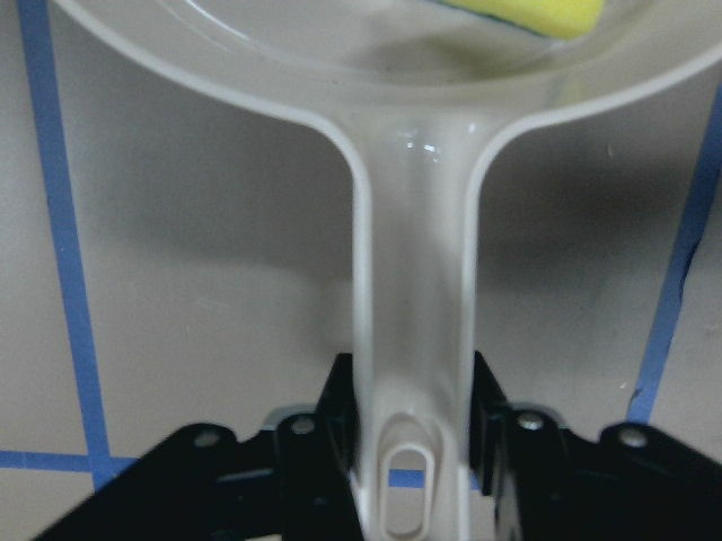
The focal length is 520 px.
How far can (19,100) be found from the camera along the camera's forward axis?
0.618 ft

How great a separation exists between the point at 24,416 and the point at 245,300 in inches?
4.47

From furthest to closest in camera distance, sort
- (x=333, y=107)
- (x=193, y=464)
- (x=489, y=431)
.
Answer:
(x=333, y=107) → (x=489, y=431) → (x=193, y=464)

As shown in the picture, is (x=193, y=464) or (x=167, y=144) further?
(x=167, y=144)

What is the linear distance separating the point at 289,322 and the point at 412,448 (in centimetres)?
8.2

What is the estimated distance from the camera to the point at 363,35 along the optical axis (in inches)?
6.76

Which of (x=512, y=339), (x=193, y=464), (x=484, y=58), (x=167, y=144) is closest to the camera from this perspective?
(x=193, y=464)

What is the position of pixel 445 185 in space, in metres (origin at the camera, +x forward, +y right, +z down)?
(0.150, 0.023, -0.024)

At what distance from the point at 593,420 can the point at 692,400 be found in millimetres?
42

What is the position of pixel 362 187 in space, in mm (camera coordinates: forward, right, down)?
(136, -1, -21)

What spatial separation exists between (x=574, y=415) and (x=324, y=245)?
13.0cm

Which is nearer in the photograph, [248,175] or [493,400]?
[493,400]

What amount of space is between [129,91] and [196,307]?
0.276 feet

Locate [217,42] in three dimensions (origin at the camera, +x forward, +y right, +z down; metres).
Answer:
(0.169, -0.048, -0.074)

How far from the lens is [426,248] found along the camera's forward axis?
15.5 cm

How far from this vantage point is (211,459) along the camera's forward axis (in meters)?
0.097

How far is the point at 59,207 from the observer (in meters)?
0.199

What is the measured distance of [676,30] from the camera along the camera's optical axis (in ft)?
0.485

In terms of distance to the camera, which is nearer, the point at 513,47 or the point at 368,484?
the point at 368,484

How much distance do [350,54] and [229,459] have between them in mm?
132

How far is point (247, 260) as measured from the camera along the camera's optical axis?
0.673 feet

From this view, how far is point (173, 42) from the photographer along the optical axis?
0.152 meters

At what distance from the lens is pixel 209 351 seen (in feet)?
0.708
